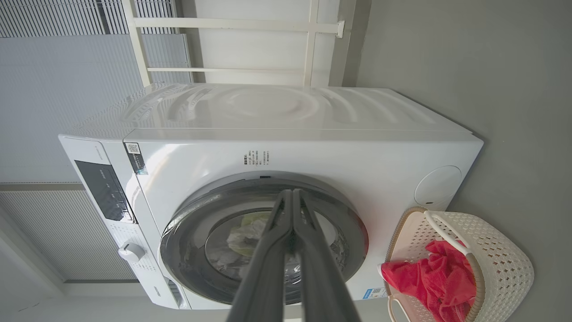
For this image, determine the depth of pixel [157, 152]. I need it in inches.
approximately 14.7 inches

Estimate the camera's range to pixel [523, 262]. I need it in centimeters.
approximately 32.7 centimeters

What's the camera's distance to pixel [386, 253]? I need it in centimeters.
approximately 53.4 centimeters

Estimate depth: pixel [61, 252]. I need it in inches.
approximately 60.0 inches

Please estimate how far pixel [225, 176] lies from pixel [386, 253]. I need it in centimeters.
approximately 42.8 centimeters

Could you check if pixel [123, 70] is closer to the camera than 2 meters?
yes

